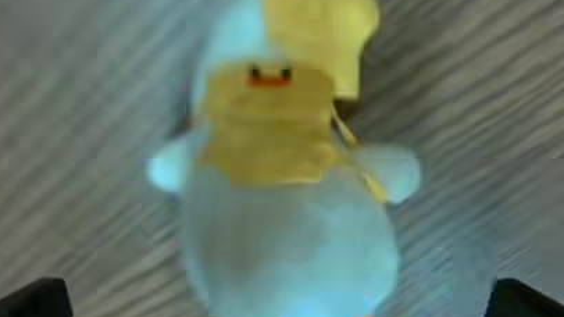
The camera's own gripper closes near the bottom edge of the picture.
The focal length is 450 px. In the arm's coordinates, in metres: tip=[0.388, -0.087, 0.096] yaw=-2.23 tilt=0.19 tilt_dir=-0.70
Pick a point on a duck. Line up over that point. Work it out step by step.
Duck: pixel (282, 189)
Going straight down, the gripper lands at: (270, 230)
Gap right in the image: about 0.003 m
Gap up in the image: about 0.010 m
Image right, in the arm's axes = (cos(yaw), sin(yaw)) = (cos(-2.23), sin(-2.23)) = (-0.612, -0.790)
Image up, in the arm's axes = (-sin(yaw), cos(yaw)) = (0.790, -0.612)
Move = gap right * image right + gap up * image up = 0.003 * (-0.612, -0.790) + 0.010 * (0.790, -0.612) = (0.006, -0.008) m
New position = tip + move = (0.388, -0.087) + (0.006, -0.008) = (0.394, -0.095) m
Length of the move = sqrt(0.006^2 + (-0.008)^2) = 0.010 m
Lined up before the move (within 0.02 m)? 0.010 < 0.02, so yes
